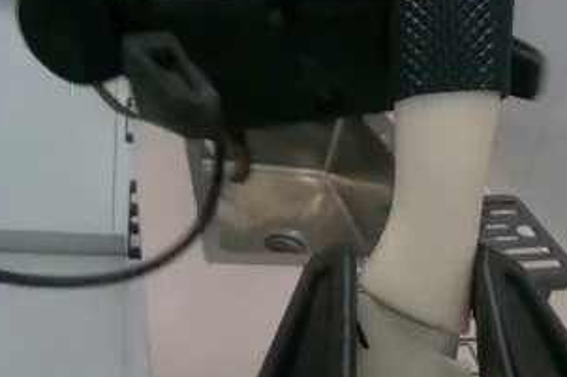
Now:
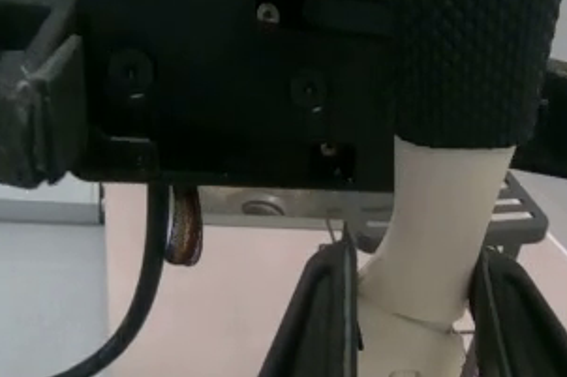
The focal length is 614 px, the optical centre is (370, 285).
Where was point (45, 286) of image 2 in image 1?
[68, 316]
